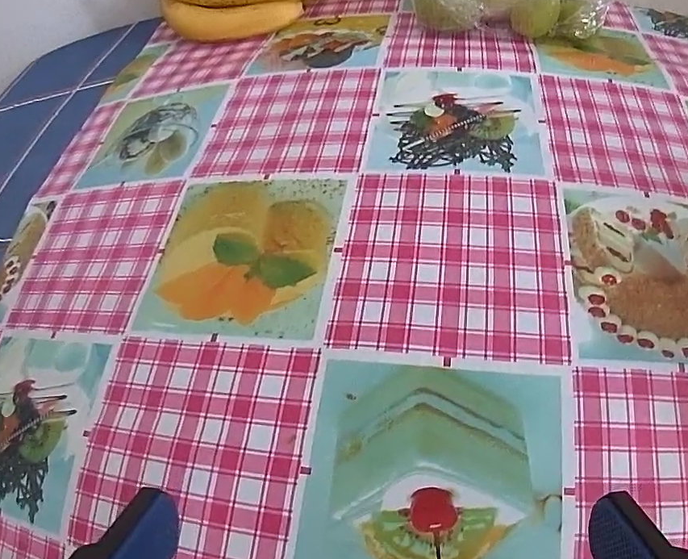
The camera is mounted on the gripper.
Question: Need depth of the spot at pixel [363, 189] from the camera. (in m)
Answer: About 0.306 metres from the camera.

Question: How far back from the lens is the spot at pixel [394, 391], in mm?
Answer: It's roughly 227 millimetres from the lens.

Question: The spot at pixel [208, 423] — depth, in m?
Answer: I'd say 0.233 metres.

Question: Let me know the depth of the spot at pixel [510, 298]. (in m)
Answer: About 0.247 metres.

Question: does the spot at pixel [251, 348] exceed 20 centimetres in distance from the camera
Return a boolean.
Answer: True

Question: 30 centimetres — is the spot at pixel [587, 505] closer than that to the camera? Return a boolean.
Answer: True

